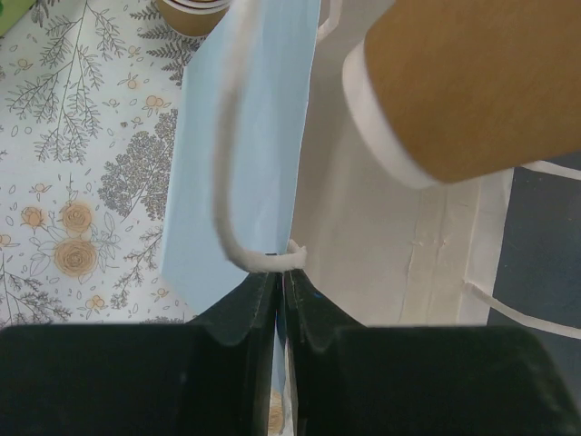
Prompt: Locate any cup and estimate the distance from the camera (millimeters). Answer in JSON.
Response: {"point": [473, 82], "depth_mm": 92}

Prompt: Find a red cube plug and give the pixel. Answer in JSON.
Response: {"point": null}

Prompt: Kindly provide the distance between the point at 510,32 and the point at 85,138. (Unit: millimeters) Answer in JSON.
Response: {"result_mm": 372}

